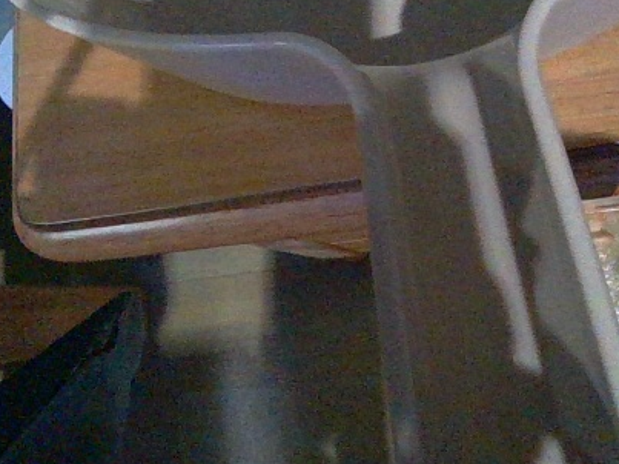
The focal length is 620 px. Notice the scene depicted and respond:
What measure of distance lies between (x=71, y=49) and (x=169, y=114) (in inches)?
1.68

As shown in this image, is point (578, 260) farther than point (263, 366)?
No

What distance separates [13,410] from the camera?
0.248ft

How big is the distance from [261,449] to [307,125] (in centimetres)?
57.5

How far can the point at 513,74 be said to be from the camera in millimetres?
94

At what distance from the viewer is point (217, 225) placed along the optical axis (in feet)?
0.597

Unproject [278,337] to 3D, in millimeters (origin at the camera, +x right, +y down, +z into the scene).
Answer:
(-33, 115, 688)

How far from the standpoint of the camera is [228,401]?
69.7cm

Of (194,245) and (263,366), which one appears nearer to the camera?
(194,245)

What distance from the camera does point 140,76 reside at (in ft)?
0.617

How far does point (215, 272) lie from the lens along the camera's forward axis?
71.4cm

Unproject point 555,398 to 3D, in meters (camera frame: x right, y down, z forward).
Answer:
(0.033, 0.023, 0.083)

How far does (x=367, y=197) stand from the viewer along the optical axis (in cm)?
9.1

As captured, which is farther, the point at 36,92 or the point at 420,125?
the point at 36,92

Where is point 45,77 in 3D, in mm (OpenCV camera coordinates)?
(-85, -50, 196)

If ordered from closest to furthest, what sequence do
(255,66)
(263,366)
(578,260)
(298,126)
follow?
(578,260), (255,66), (298,126), (263,366)

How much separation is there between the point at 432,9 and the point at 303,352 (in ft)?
1.798

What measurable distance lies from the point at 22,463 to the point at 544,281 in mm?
69

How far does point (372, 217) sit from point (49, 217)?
0.441ft

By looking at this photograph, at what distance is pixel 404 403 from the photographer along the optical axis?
0.079 meters

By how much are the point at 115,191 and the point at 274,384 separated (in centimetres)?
53.0

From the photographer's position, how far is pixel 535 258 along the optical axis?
3.44 inches

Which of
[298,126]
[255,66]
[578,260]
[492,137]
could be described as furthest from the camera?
[298,126]
